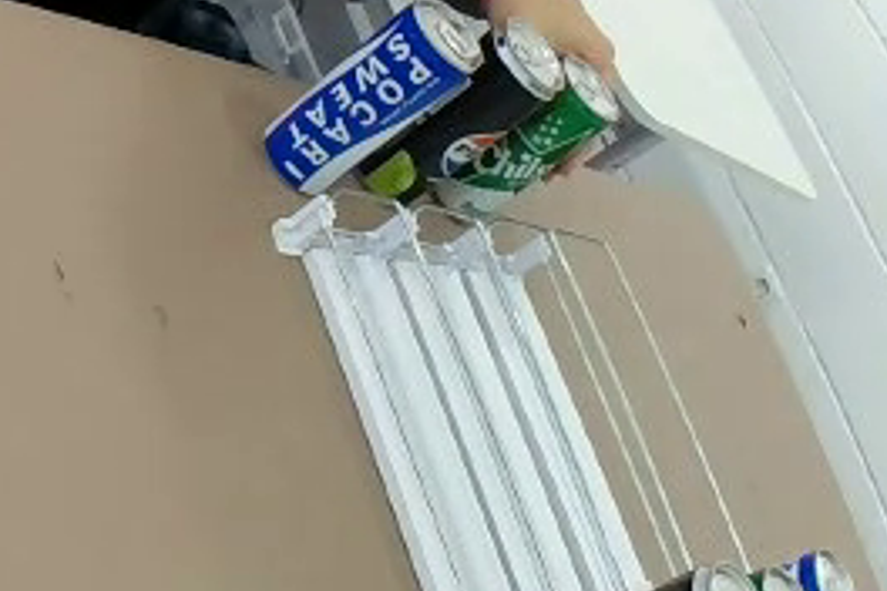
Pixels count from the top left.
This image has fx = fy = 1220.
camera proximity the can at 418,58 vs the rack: the can
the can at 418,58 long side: 140mm
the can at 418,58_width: 51mm
